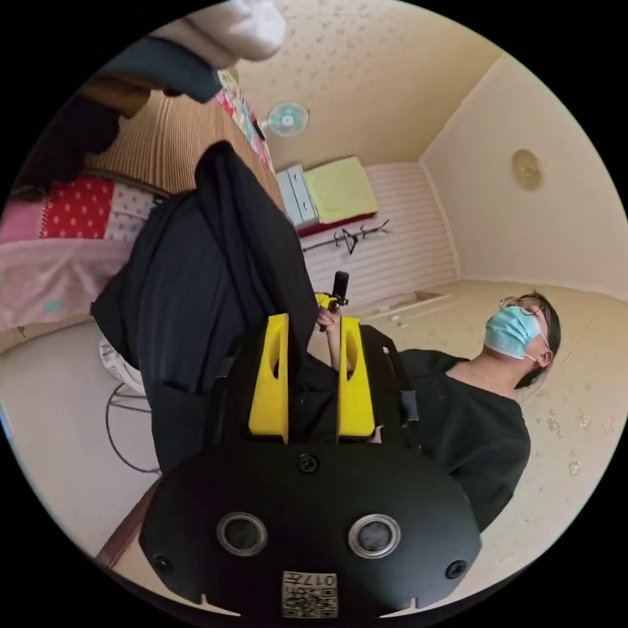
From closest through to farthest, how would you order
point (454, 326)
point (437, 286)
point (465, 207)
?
point (454, 326) < point (465, 207) < point (437, 286)

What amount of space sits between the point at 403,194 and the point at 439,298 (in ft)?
8.125

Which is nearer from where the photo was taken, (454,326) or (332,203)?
(454,326)

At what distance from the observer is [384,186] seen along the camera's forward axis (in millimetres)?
3210

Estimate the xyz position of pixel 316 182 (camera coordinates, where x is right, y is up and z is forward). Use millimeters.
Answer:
(-21, 2620, 2934)

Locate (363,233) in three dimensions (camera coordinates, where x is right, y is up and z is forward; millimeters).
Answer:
(918, 1757, 3429)

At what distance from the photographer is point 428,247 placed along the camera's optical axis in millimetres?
3541

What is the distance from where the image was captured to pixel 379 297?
3.948 m

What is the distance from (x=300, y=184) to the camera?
9.221ft

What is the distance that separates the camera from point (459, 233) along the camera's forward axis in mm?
3072

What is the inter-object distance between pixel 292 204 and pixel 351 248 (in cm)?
143.8

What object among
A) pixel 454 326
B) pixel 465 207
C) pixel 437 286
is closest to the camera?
pixel 454 326

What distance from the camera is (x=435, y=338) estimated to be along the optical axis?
4.765 feet

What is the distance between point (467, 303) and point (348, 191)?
281.6cm

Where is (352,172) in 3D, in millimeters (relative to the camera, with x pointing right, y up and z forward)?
(660, 2856, 2838)

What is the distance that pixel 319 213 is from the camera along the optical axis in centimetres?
312.9

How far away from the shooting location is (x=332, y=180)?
2.912 meters

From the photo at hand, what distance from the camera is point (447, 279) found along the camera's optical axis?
370.1cm

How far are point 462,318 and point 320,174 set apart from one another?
11.114 ft

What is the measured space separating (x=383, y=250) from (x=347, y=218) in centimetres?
107.2

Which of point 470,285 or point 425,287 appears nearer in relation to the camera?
point 470,285

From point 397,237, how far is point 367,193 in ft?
3.749
